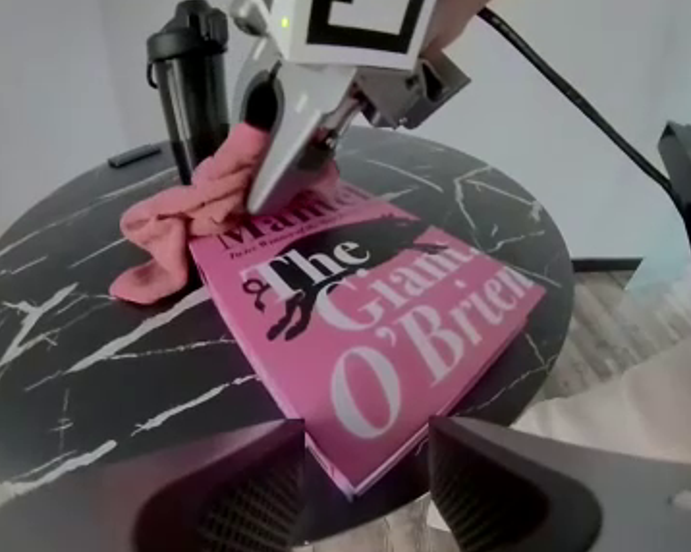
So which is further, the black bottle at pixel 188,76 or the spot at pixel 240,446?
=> the black bottle at pixel 188,76
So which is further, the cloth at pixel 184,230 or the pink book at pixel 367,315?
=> the cloth
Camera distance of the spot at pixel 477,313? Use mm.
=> 130 mm
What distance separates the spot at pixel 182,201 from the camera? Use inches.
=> 7.2 in
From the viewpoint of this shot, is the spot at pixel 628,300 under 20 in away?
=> no
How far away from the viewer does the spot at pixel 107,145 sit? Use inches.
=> 30.1 in
